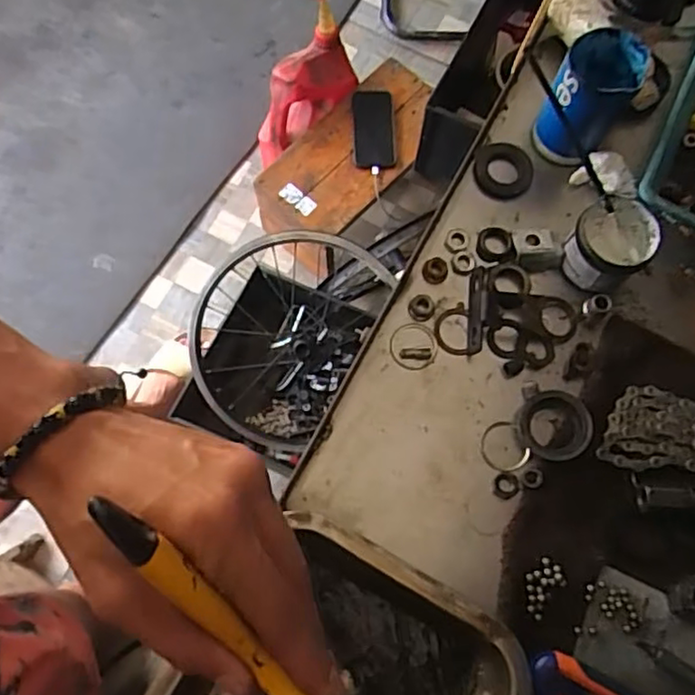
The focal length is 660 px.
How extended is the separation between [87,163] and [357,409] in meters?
1.286

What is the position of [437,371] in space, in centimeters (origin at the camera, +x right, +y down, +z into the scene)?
(6.4, 1.7, 46.6)

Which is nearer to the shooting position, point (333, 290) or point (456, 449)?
point (456, 449)

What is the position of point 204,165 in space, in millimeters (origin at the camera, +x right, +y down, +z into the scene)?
(-334, -425, 1532)

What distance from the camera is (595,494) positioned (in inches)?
17.14

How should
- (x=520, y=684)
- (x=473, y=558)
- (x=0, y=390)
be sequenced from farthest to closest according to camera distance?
(x=473, y=558) > (x=520, y=684) > (x=0, y=390)

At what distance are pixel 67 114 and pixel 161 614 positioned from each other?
156.0cm

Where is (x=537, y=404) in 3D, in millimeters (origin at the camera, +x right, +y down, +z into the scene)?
(131, 40, 453)

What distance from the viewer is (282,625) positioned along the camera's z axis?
0.262 meters

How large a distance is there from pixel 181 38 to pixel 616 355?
1.542 metres

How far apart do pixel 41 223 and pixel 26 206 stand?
5.8 centimetres

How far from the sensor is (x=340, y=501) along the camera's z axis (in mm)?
436

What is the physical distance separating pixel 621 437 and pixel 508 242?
0.524 ft

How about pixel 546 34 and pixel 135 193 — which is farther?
pixel 135 193

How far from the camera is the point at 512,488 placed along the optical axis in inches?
17.33

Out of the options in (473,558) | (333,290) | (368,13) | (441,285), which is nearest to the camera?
(473,558)

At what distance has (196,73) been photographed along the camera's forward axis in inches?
64.35

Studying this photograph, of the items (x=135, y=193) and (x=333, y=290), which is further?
(x=135, y=193)

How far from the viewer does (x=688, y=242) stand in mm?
497

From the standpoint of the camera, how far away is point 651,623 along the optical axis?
415 millimetres

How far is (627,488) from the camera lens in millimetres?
436

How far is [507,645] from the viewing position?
1.237 ft

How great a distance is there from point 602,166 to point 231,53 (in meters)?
1.365
